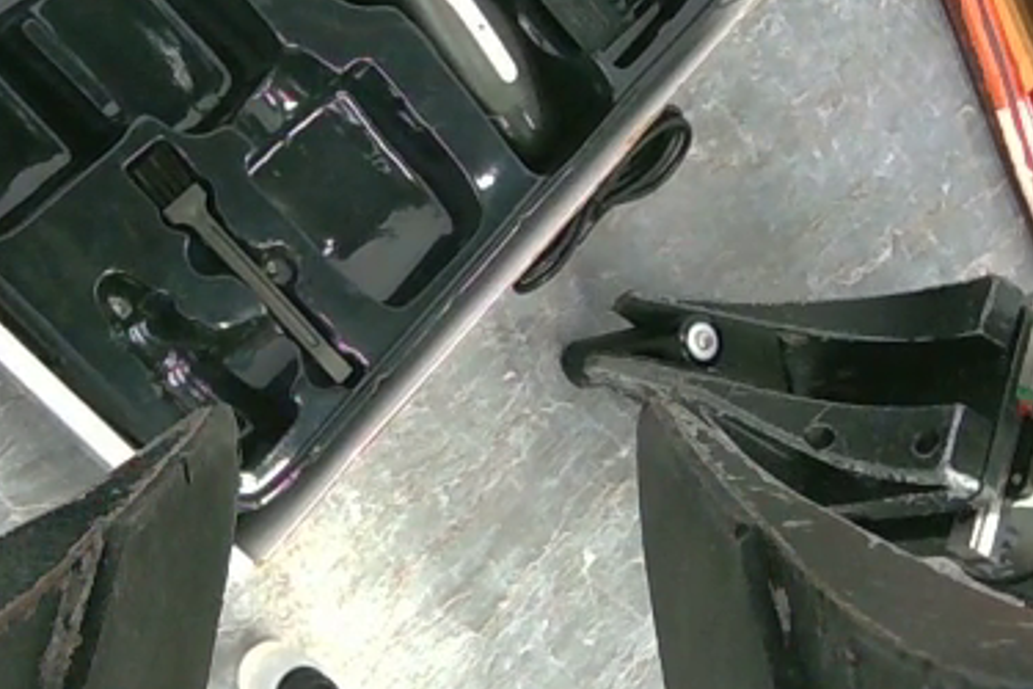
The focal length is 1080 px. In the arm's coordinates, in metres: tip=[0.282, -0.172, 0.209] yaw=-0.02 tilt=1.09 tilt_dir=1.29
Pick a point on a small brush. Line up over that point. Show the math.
Small brush: at (241, 271)
Spot straight below the gripper: (153, 436)
Offset right in the picture: about 0.011 m
Offset up in the picture: about 0.043 m
Picture right, in the arm's axes = (cos(yaw), sin(yaw)) = (cos(-0.02), sin(-0.02)) = (1.000, -0.020)
Picture up, in the arm's axes = (-sin(yaw), cos(yaw)) = (0.020, 1.000)
Move = offset right * picture right + offset up * picture up = 0.011 * (1.000, -0.020) + 0.043 * (0.020, 1.000) = (0.012, 0.043) m
New position = tip + move = (0.282, -0.172) + (0.012, 0.043) = (0.294, -0.129) m
Distance to move = sqrt(0.012^2 + 0.043^2) = 0.045 m
Lined up before moving (within 0.02 m)? 0.045 >= 0.02, so no
